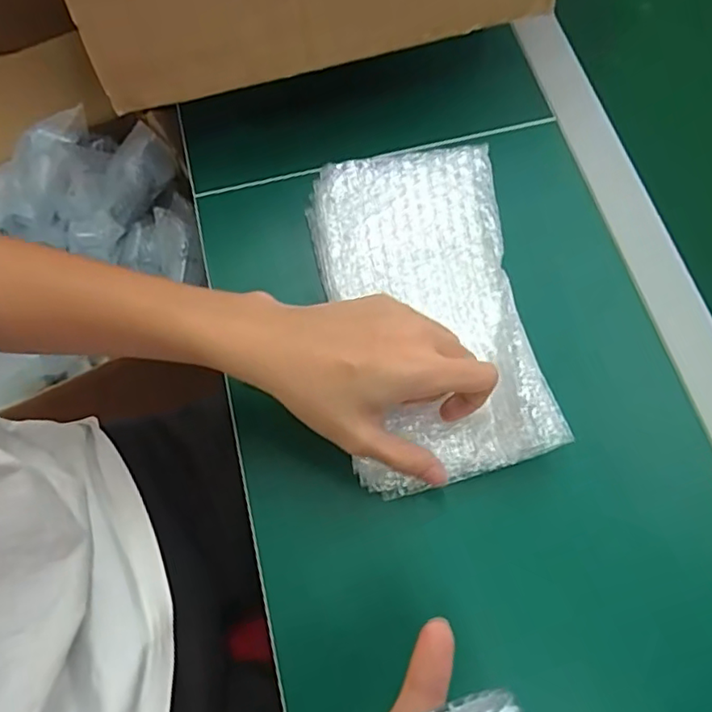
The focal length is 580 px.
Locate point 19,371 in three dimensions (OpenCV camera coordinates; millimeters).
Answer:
(-449, 21, 780)

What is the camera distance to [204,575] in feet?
1.411

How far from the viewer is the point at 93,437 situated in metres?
0.438

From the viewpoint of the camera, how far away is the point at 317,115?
459 millimetres

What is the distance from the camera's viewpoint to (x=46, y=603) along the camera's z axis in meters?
0.329

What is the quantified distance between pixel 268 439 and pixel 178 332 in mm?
132

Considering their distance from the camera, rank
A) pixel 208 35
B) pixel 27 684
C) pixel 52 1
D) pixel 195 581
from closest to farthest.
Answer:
pixel 27 684 → pixel 208 35 → pixel 195 581 → pixel 52 1

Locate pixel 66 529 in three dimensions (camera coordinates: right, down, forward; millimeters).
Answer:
(-174, 104, 350)

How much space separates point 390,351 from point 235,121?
0.802 feet

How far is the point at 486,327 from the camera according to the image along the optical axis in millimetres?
384

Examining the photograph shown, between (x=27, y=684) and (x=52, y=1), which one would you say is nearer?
(x=27, y=684)

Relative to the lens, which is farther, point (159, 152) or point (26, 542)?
point (159, 152)

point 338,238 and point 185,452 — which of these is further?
point 185,452

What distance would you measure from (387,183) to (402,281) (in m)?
0.071

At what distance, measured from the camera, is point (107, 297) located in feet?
1.085

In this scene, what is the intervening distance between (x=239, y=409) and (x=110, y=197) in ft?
1.745

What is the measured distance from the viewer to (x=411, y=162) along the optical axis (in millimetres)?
412

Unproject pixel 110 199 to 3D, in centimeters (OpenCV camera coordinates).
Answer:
(-33.8, -21.6, 80.6)

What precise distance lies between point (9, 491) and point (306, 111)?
332mm

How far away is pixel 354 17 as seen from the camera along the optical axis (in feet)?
1.276

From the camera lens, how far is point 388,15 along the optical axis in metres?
0.394

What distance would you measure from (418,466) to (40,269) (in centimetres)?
24.4

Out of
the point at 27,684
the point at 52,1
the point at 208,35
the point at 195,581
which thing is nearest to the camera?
the point at 27,684
